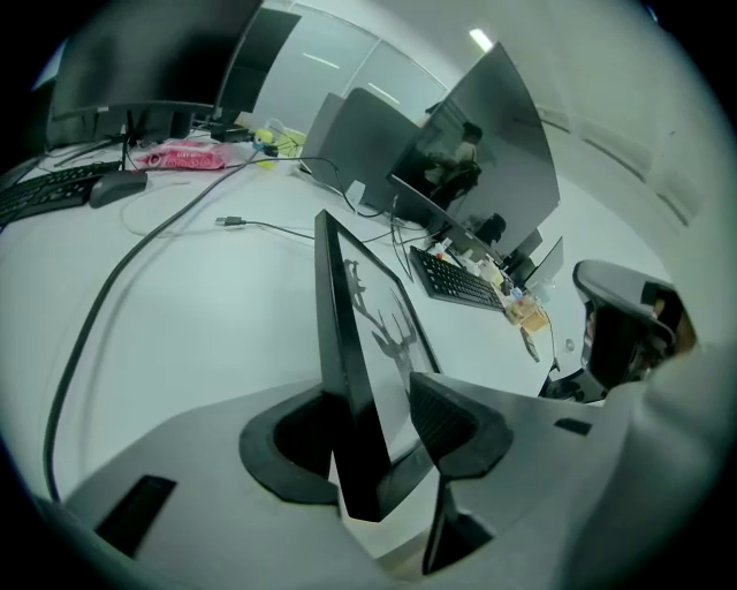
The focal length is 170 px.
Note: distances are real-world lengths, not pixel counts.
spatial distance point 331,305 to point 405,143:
45.5 cm.
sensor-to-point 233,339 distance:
10.0 cm.
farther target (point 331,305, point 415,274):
Point 415,274.
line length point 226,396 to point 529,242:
168.1 cm.
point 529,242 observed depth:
103.9 cm.
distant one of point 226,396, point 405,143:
Point 405,143.
